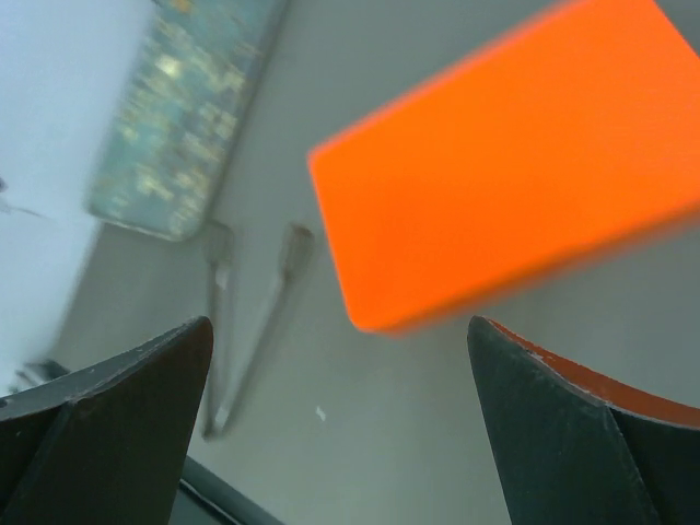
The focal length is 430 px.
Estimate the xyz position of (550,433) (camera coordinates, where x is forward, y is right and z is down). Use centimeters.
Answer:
(8.9, 4.2, 3.5)

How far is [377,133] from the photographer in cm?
42.3

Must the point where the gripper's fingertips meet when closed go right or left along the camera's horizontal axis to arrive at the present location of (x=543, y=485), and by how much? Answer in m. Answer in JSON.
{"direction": "right", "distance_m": 0.046}

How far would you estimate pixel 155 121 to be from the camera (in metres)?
0.729

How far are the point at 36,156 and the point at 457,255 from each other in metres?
0.729

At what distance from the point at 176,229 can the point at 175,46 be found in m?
0.365

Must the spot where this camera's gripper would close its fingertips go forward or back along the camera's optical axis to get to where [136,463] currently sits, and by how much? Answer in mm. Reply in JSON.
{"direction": "back", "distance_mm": 54}

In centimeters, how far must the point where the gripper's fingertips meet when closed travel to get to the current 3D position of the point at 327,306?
33.5

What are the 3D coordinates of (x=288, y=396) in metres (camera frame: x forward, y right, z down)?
(0.478, -0.069, 0.146)

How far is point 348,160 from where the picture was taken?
43.4 centimetres

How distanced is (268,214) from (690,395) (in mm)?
464

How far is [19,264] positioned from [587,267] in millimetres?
848

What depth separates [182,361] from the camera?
0.395 feet

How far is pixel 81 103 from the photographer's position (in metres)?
0.744

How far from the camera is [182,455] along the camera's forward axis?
122 mm

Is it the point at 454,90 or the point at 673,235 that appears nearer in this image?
the point at 673,235

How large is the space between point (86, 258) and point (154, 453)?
760mm

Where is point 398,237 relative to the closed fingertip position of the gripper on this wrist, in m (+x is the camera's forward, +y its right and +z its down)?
(0.235, 0.047, -0.045)

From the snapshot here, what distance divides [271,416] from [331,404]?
0.080m

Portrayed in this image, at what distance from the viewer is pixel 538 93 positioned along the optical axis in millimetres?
353

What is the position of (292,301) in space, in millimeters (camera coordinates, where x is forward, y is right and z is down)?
(507, -68, 42)

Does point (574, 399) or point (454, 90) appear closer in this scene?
point (574, 399)

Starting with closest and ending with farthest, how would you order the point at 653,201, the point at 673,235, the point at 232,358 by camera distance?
the point at 653,201 < the point at 673,235 < the point at 232,358

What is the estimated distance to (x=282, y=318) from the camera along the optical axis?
508 mm

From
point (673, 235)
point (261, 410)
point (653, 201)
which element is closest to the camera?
point (653, 201)

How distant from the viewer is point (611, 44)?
13.15 inches

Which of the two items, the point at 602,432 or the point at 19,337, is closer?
the point at 602,432
